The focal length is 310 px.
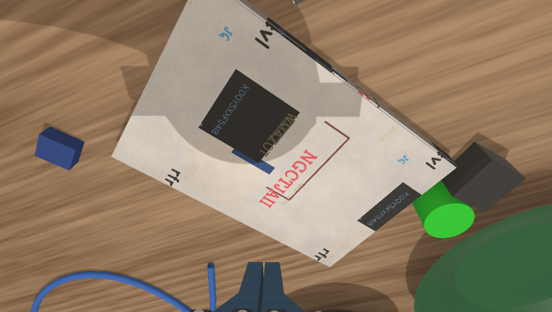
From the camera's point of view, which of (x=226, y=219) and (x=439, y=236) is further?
(x=226, y=219)

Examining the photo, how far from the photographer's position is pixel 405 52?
163 mm

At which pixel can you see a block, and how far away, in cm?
(481, 177), 18.0 cm

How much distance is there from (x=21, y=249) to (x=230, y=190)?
20.5 centimetres

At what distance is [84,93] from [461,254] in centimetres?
28.8

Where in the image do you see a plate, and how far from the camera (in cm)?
(507, 270), 25.2 cm

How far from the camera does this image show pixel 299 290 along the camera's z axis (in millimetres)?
283

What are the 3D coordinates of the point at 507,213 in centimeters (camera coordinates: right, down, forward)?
(17.1, 4.2, 22.3)

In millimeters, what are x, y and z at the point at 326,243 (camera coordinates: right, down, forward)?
(38, 66, 229)

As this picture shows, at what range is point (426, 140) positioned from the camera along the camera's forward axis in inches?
7.24

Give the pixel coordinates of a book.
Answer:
[273,132]

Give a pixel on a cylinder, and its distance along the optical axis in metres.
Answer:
(443,212), 0.194 metres

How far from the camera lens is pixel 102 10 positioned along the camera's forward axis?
6.25 inches

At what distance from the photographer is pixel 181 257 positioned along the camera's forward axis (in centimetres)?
26.4

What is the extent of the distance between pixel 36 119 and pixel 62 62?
0.048 metres

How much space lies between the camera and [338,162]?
0.189 metres

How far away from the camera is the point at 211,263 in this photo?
267 mm

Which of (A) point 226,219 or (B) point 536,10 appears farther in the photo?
(A) point 226,219

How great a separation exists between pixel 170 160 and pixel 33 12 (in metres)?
0.103

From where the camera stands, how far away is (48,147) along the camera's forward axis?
0.195 m

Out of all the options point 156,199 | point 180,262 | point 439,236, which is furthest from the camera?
point 180,262
